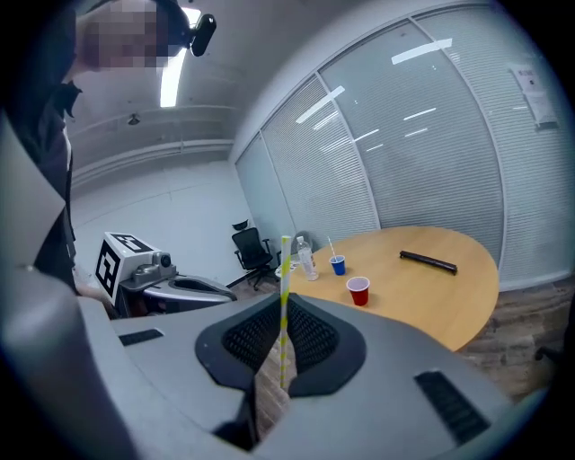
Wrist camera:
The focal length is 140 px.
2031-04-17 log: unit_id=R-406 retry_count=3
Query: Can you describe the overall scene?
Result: The view looks past a gripper holding a thin yellow striped stick towards a rounded wooden table in an office-like room. A few items, including cups, sit on the table, and glass panels with blinds run along one side. A person stands at the left near a second device with a black-and-white marker on it.
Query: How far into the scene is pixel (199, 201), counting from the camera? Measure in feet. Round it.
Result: around 8 ft
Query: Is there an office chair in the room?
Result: Yes, there is an office chair in the background.
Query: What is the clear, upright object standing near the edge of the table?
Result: It is a plastic bottle.
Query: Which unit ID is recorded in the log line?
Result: The recorded unit ID is R-406.
